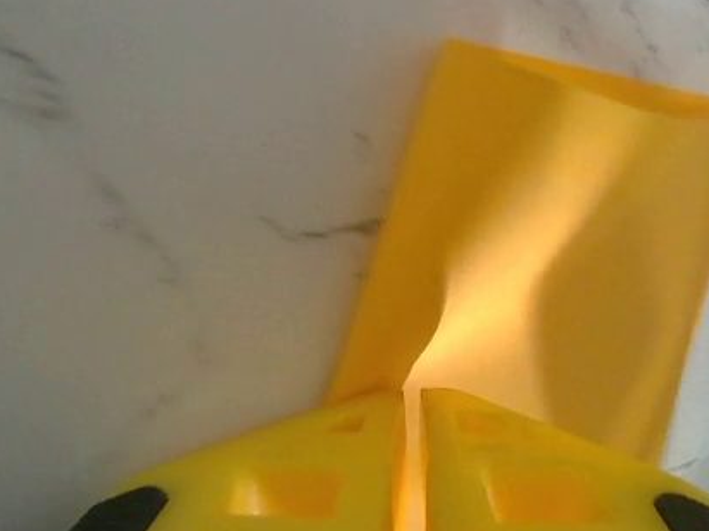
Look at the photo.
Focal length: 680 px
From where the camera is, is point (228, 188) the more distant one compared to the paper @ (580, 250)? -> no
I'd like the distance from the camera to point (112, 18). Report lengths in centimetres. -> I'd say 5.8 centimetres.
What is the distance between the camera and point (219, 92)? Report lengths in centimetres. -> Depth: 6.5 centimetres.
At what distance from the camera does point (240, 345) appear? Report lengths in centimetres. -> Depth: 7.6 centimetres.
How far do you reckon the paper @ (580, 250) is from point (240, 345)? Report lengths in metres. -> Close to 0.058 metres.
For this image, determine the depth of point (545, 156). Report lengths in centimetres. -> 9.1 centimetres.
